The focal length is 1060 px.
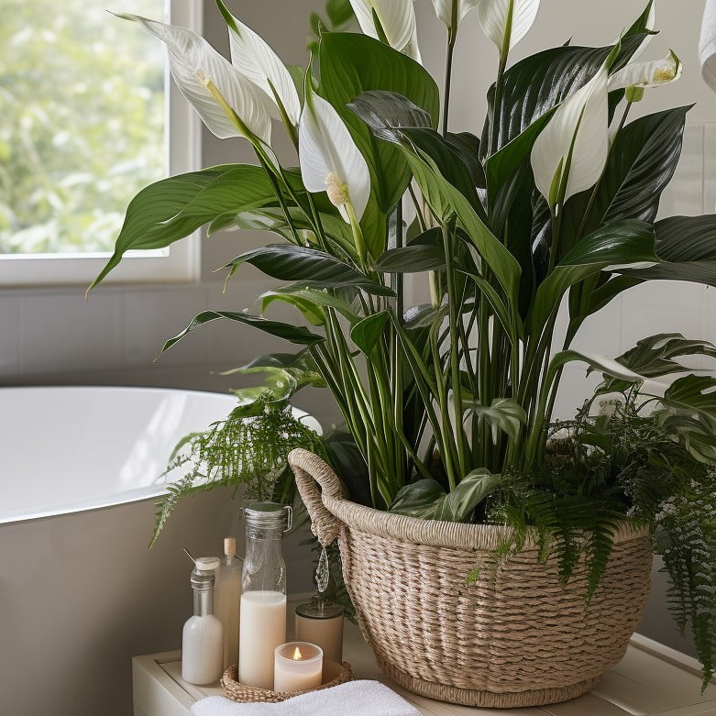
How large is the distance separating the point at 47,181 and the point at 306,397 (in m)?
0.94

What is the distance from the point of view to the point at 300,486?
1.45m

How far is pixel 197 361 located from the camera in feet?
9.38

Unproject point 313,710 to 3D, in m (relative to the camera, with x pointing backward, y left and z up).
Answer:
(-1.27, 0.05, -0.42)

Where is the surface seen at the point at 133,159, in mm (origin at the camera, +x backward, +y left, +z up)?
(-2979, 631, 556)

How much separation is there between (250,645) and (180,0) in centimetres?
199

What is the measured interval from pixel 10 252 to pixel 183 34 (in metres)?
1.73

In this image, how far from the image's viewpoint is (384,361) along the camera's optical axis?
1.42 metres

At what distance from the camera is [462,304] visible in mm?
1406

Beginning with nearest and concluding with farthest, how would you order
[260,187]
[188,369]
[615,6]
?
[260,187] < [615,6] < [188,369]

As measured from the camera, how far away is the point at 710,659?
1.28m

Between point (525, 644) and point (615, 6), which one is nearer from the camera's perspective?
point (525, 644)

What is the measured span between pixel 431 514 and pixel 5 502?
155cm

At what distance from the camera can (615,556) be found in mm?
1293

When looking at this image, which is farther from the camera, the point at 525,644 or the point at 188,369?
the point at 188,369

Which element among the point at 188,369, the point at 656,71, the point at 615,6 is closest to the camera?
the point at 656,71

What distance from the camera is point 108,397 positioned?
2.58 meters

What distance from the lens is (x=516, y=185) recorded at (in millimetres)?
1233

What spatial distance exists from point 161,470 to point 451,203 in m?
1.47

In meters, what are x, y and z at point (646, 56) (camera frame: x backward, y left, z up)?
(-2.07, -0.56, 0.59)

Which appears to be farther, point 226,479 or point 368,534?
point 226,479

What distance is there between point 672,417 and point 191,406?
4.66 feet

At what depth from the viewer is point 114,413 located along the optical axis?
8.43 ft
